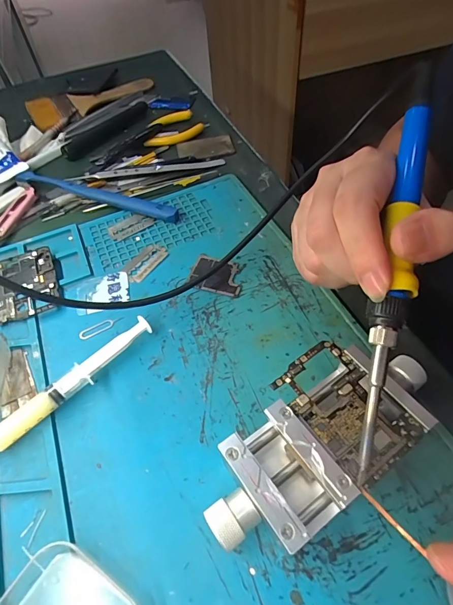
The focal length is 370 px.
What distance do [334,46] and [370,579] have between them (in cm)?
89.7

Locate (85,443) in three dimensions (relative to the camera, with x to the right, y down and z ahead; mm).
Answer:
(-84, 84, 221)

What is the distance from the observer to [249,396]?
232 millimetres

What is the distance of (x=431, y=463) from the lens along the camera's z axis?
0.201 m

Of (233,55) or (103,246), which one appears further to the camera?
(233,55)

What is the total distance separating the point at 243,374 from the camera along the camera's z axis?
9.48 inches

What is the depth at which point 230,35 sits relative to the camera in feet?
2.995

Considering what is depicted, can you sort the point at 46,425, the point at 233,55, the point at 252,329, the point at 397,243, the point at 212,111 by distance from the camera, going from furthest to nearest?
the point at 233,55
the point at 212,111
the point at 252,329
the point at 46,425
the point at 397,243

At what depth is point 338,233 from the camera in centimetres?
18.2

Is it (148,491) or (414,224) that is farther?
(148,491)

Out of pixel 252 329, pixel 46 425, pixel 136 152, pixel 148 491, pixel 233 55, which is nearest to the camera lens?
pixel 148 491

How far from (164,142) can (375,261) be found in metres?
0.316

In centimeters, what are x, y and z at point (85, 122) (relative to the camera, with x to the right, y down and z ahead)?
(-16.8, -21.4, 44.0)

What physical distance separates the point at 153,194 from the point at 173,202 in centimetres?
2.2

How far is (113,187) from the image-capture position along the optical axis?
0.370m

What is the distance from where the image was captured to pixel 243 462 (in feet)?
0.589

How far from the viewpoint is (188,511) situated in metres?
0.196

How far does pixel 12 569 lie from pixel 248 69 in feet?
3.331

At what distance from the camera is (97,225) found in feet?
1.110

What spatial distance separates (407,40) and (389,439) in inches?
37.90

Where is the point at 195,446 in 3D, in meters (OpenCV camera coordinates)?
(-0.018, 0.084, 0.216)

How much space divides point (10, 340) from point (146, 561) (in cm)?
17.3

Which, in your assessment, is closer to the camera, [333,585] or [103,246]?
[333,585]
